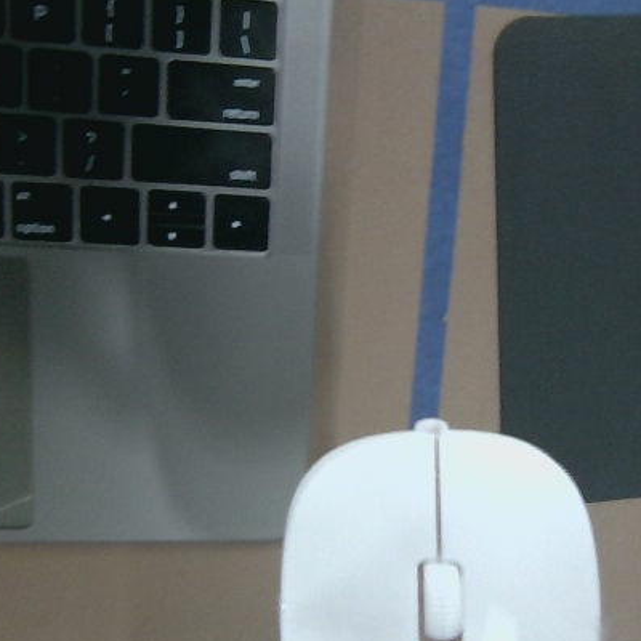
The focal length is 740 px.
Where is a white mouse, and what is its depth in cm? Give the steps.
Pixel: (441, 585)
Edge pixels: (282, 567), (596, 567)
Apparent size = 596 - 282 = 314 px
Physical size ≈ 5.8 cm
Distance = focal length * physical size / apparent size = 740 * 5.8 / 314 = 13.7 cm
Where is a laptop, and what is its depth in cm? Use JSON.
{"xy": [100, 114], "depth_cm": 21.9}
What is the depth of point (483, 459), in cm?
13.8
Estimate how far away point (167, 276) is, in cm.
23.0
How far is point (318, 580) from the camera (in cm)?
13.7
